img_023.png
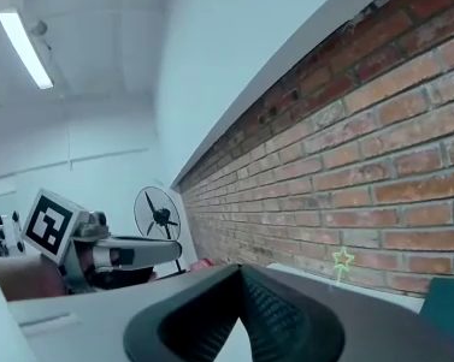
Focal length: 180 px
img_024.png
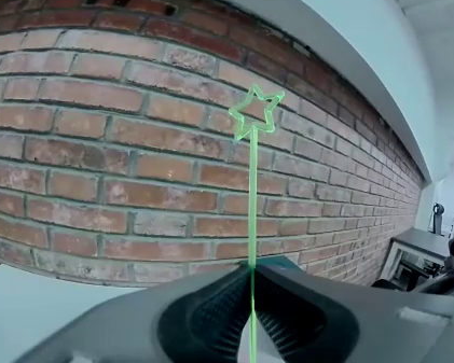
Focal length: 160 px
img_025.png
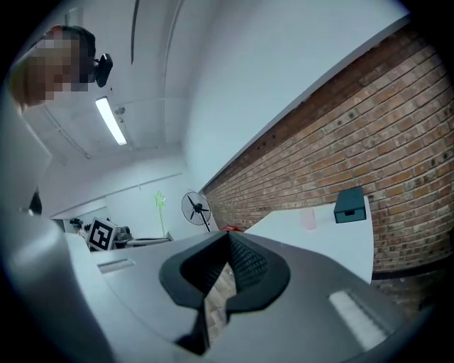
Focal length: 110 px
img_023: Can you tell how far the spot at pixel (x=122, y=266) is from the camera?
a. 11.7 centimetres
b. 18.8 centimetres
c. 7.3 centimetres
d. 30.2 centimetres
b
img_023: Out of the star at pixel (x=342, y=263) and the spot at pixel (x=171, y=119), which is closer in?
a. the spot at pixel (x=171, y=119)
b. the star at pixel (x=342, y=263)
b
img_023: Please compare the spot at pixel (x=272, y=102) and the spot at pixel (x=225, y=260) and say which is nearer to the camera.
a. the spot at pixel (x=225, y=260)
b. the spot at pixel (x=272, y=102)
b
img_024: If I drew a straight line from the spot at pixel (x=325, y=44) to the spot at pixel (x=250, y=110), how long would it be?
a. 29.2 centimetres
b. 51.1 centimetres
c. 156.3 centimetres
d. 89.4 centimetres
a
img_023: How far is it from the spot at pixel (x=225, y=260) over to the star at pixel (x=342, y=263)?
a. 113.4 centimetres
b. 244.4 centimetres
a
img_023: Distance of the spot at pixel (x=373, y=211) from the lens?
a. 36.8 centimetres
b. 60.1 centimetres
a
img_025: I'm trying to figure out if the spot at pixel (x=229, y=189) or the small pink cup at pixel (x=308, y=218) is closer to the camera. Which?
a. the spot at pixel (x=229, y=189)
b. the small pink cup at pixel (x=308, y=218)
b
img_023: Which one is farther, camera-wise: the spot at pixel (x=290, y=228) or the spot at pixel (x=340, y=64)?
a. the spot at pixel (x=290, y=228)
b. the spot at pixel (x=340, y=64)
a
